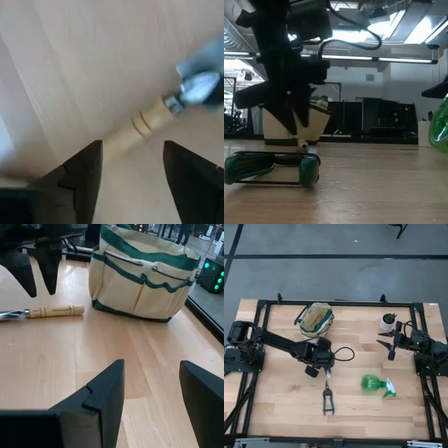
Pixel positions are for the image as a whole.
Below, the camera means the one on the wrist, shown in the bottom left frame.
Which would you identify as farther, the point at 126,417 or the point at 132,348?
the point at 132,348

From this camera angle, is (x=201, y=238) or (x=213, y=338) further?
(x=201, y=238)

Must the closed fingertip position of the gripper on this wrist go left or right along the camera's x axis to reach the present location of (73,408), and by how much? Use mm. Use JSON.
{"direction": "left", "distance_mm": 34}

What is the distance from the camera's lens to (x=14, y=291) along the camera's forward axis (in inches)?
16.73

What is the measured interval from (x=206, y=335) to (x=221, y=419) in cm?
39.4

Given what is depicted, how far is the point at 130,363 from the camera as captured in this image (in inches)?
12.10

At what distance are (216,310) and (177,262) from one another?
8.890 feet

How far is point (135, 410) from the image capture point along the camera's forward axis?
0.786 feet

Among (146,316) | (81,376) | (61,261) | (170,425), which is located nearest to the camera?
(170,425)

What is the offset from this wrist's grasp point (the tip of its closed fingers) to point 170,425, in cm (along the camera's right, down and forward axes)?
(4.7, 8.7, 12.2)

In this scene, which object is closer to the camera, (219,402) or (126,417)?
(219,402)

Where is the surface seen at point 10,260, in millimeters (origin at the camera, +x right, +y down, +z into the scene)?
(-151, -114, 317)

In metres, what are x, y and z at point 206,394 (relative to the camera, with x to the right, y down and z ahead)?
(0.035, 0.021, 0.070)

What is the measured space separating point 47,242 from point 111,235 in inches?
4.13

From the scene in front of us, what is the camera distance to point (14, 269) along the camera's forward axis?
0.323 metres

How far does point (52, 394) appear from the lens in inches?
9.53

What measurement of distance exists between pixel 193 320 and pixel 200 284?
3278mm

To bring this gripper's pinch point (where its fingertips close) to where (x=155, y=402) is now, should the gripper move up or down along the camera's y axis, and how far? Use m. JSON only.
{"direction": "down", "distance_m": 0.067}

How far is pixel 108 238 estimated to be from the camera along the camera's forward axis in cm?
34.0

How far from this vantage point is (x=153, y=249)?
1.209 ft

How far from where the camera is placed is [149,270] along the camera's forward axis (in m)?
0.324

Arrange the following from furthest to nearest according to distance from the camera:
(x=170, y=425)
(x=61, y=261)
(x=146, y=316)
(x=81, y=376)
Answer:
(x=61, y=261), (x=146, y=316), (x=81, y=376), (x=170, y=425)

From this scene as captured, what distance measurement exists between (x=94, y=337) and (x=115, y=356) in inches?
2.16

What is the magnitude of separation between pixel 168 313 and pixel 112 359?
0.521 ft

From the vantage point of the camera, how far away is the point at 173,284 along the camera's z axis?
0.334 metres

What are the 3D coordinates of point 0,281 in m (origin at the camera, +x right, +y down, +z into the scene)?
(-0.234, -0.117, 0.452)

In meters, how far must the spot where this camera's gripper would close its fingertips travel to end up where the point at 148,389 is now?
0.174
